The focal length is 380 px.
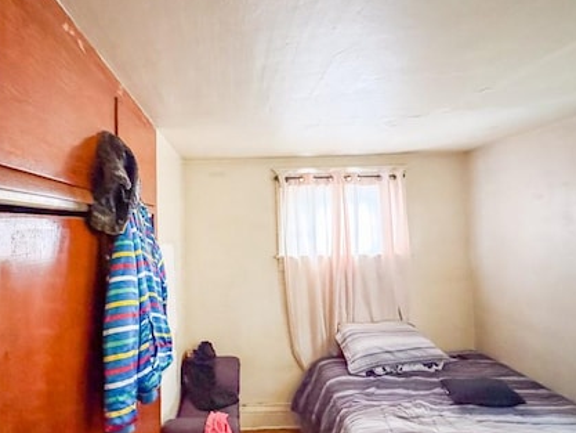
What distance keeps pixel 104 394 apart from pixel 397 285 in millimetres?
2769

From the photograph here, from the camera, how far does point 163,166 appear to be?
7.89 ft

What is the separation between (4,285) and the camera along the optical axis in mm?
633

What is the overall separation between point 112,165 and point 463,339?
346 centimetres

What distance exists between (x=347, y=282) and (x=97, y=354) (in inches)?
99.4

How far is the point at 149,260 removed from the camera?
1.37 meters

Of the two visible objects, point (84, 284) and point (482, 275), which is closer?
point (84, 284)

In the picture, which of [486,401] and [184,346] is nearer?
[486,401]

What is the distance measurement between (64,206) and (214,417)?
1691 mm

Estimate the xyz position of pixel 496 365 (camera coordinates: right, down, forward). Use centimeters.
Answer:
(153, 112, 313)

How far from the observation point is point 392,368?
2.92 metres

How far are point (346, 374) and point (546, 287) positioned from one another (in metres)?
1.44

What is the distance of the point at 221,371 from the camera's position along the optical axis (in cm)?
276

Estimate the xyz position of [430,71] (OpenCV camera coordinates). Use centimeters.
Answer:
(56, -59, 164)

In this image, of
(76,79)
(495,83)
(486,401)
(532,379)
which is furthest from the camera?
(532,379)

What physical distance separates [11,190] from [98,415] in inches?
31.0

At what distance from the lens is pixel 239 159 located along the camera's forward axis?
11.0 ft

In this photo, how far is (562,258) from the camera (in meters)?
2.65

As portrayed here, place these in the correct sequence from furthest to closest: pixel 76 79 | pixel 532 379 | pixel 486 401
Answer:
pixel 532 379 → pixel 486 401 → pixel 76 79

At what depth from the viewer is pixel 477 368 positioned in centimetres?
306

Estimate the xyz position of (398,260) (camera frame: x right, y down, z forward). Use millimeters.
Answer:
(911, 380, 3434)

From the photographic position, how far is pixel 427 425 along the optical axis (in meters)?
2.17

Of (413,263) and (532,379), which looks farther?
(413,263)
